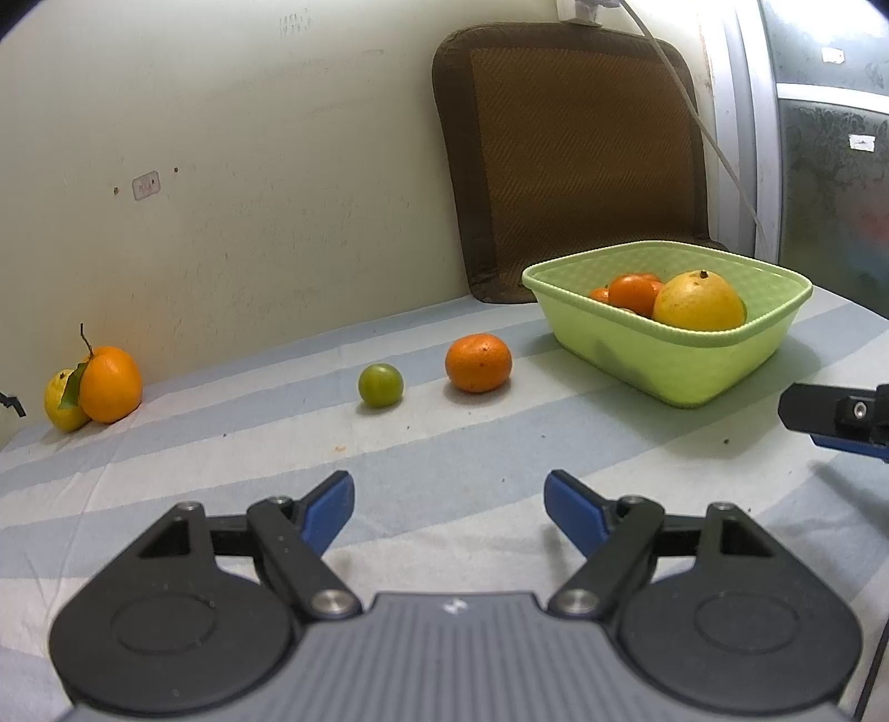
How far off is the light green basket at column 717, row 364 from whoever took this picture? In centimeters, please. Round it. 18 centimeters from the camera.
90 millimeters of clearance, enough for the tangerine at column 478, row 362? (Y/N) Y
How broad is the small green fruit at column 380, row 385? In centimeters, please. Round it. Around 3 centimeters, I'd say.
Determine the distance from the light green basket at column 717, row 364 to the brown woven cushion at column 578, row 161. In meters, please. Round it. About 0.34 meters apart.
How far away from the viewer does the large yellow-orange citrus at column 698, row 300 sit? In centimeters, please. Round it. 21 centimeters, roughly.
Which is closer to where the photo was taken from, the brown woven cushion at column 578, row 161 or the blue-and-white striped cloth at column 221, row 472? The blue-and-white striped cloth is in front.
